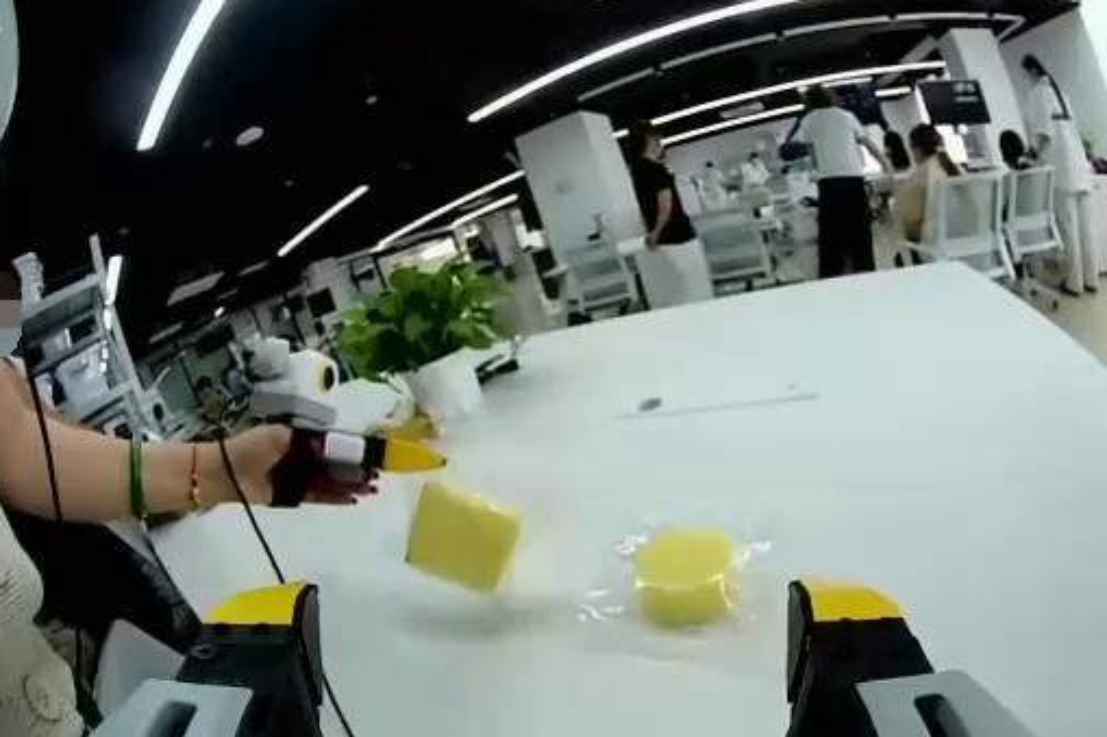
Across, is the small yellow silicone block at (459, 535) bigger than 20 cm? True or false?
False

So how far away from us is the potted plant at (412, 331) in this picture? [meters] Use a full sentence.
From where the picture was taken, the potted plant at (412, 331) is about 0.795 m away.

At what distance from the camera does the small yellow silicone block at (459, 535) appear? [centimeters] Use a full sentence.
Seen from the camera, the small yellow silicone block at (459, 535) lies at a depth of 35.3 cm.

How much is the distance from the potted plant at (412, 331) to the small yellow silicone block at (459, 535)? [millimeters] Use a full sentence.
The Euclidean distance from the potted plant at (412, 331) to the small yellow silicone block at (459, 535) measures 526 mm.

